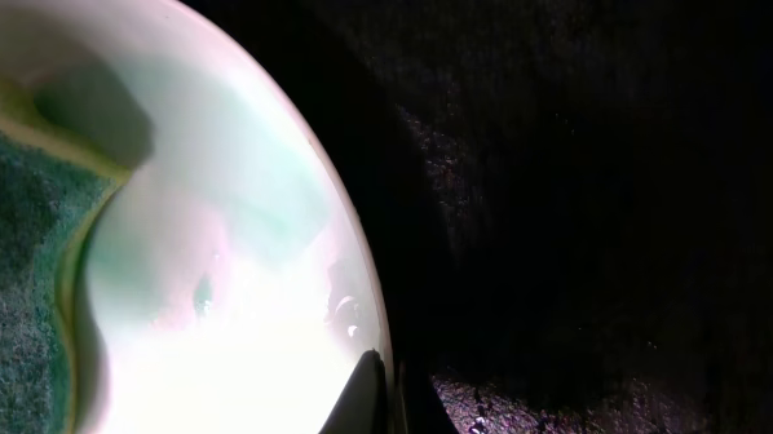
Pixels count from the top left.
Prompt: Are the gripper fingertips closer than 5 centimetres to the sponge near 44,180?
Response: Nope

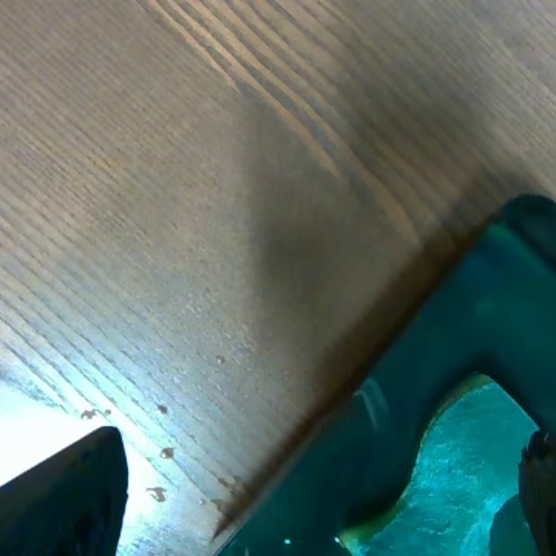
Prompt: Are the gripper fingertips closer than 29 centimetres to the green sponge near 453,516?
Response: Yep

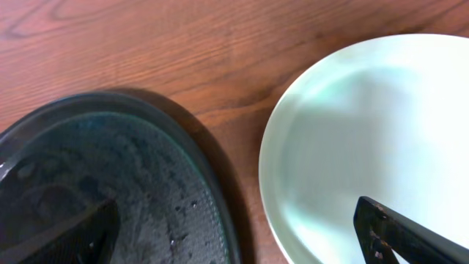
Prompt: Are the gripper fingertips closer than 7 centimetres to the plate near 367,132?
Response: Nope

